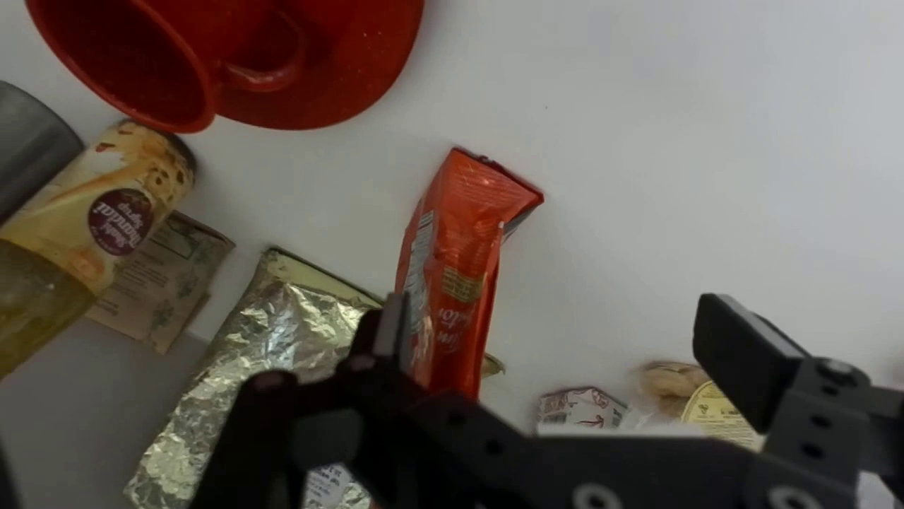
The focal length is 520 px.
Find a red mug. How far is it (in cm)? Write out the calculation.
Location: (155, 51)
Endpoints: (66, 66), (301, 66)
Apparent size = 301 - 66 = 235 px
Real size ≈ 12.2 cm
Depth = focal length · real size / apparent size = 520 · 12.2 / 235 = 27.0 cm
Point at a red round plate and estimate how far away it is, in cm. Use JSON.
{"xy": [359, 32], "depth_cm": 30.2}
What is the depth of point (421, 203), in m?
0.395
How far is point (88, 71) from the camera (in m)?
0.281
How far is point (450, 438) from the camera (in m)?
0.087
